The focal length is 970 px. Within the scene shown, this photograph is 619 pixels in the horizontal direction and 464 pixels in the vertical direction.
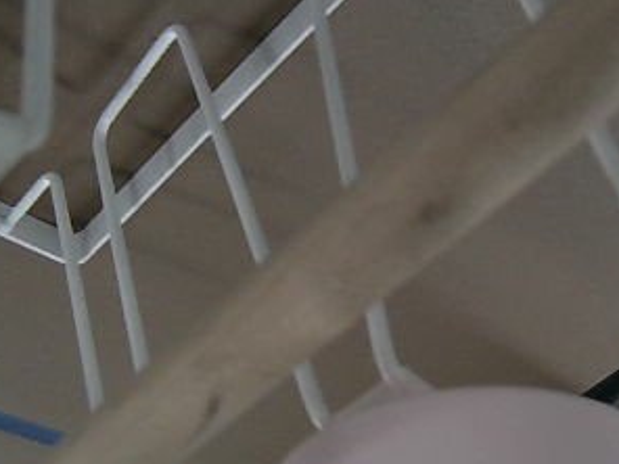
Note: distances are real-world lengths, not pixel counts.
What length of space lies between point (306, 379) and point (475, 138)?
0.08 metres

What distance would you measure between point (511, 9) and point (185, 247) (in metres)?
0.14

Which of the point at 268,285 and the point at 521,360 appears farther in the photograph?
the point at 521,360

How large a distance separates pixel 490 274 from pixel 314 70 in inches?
4.99

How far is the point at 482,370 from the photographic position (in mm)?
429

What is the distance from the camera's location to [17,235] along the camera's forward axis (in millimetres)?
316

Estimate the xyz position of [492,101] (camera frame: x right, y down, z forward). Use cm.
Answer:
(2.0, -1.4, 10.5)

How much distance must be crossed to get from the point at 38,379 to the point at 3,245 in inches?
2.82

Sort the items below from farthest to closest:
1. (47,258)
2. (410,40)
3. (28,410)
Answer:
(28,410) → (47,258) → (410,40)

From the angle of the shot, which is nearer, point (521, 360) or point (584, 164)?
point (584, 164)

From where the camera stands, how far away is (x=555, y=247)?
38.0 centimetres

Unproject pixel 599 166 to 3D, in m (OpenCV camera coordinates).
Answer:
(0.107, -0.025, 0.354)

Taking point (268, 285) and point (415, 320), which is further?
point (415, 320)

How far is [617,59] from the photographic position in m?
0.10

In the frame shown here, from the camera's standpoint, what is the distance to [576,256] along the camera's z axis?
0.39m

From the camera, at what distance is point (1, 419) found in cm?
39.3

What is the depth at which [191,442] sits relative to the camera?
13.1 cm

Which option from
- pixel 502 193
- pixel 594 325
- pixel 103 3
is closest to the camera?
pixel 502 193

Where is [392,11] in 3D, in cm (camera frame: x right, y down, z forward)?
(2.5, -6.6, 29.5)

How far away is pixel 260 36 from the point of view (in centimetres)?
29.3

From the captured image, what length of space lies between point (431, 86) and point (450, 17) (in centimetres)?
2.5

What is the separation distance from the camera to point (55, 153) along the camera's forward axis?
31.0 cm
